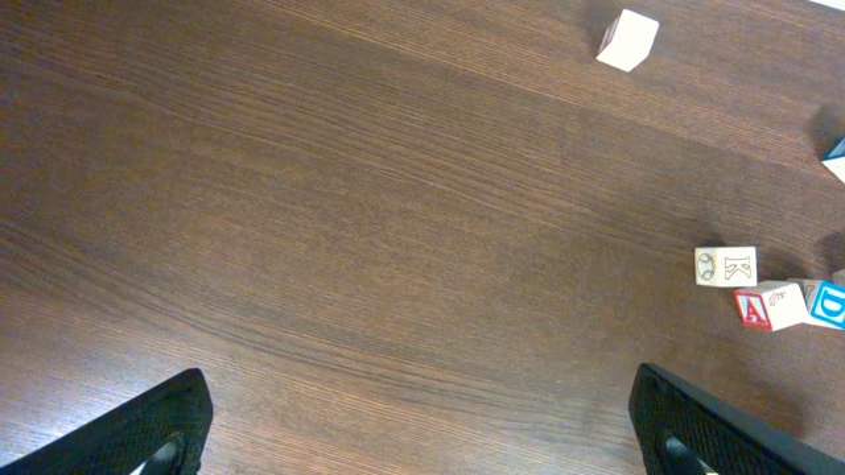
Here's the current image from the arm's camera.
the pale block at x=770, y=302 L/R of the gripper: right
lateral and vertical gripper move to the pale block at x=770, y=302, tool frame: 10.4 in right, 4.5 in down
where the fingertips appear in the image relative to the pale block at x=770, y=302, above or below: below
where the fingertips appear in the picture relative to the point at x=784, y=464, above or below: above
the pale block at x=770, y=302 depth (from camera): 12.7 in
